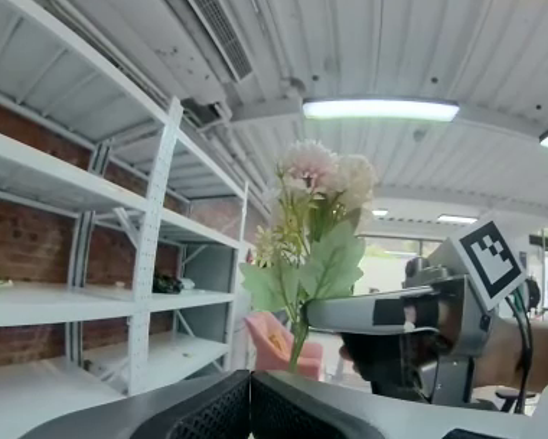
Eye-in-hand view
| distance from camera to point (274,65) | 175.4 cm |
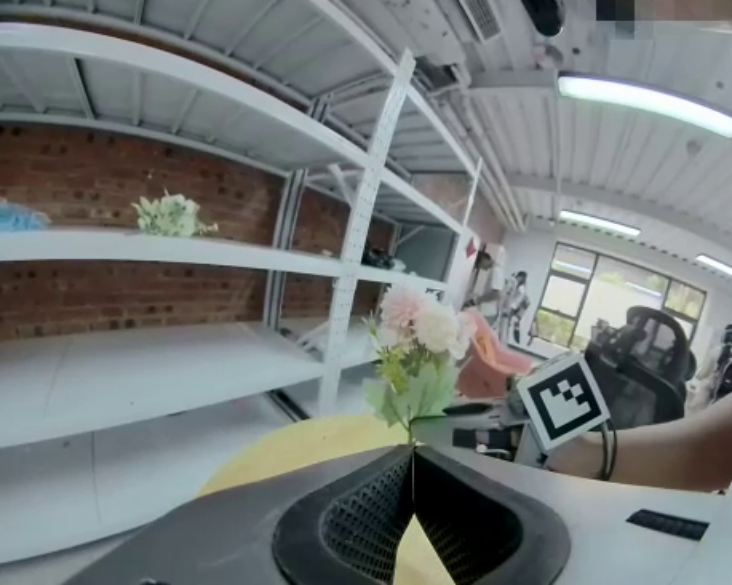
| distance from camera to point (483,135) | 198.5 cm |
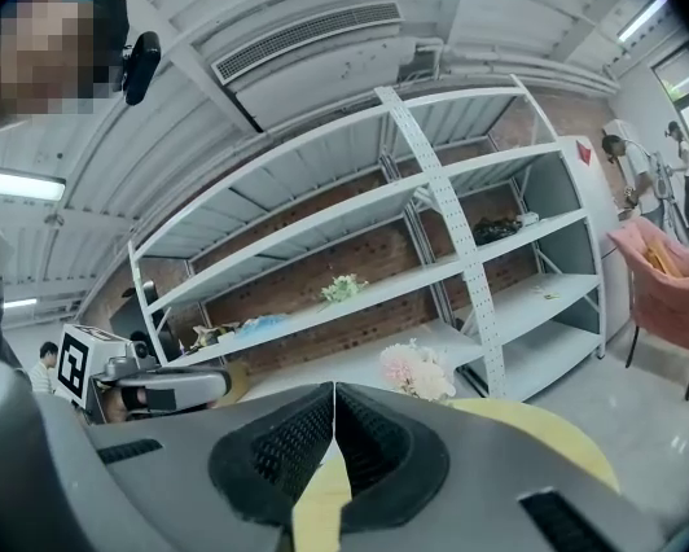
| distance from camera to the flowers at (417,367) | 22.2 cm |
